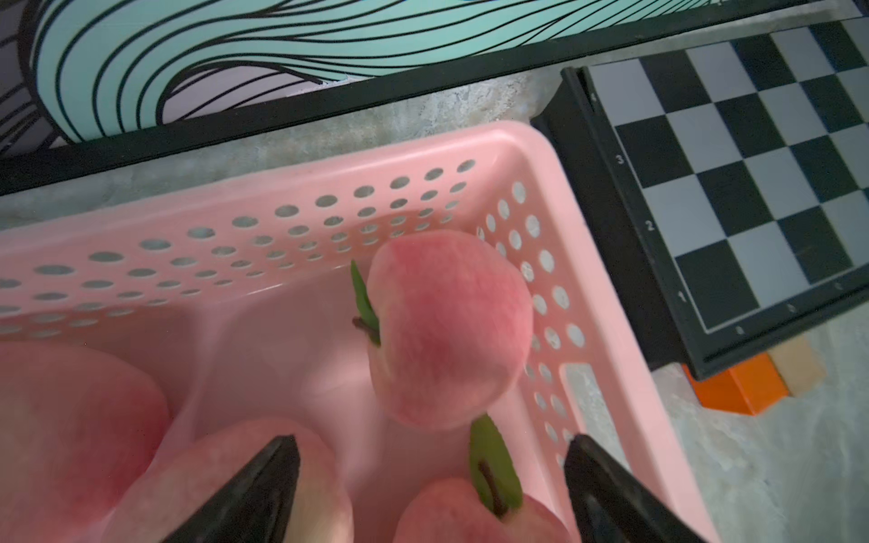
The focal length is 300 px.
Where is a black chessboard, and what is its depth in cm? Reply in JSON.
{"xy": [728, 129], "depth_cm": 19.2}
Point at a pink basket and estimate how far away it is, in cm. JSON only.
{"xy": [197, 281], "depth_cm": 14.3}
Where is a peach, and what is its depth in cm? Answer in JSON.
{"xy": [83, 408], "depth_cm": 11.1}
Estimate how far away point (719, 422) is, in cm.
19.2
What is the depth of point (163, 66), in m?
0.178
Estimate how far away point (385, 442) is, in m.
0.165
